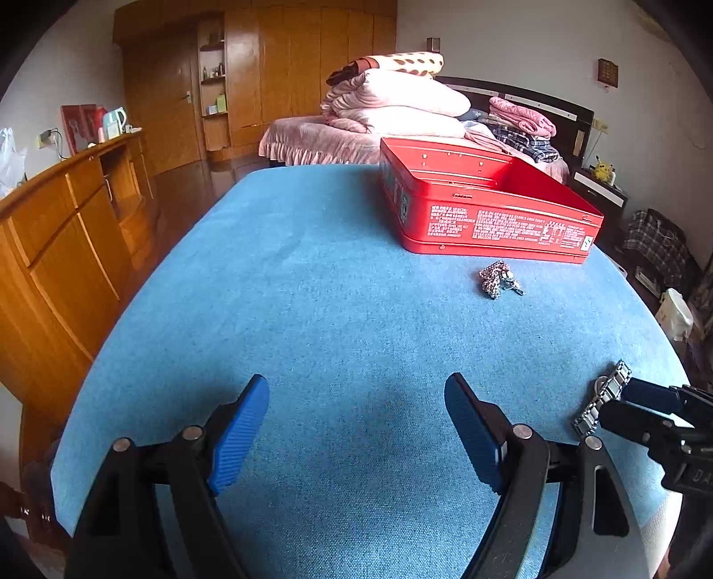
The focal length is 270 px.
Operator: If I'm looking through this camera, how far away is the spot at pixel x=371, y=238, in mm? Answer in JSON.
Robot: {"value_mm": 259}
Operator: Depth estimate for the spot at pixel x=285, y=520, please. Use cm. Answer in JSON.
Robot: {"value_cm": 9.0}
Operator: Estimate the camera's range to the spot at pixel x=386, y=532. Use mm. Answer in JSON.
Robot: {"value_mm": 88}
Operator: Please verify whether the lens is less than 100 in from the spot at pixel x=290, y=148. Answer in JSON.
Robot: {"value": true}
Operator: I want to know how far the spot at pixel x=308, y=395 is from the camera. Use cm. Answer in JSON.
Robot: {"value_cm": 13.9}
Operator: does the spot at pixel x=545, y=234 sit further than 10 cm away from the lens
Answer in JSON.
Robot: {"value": true}
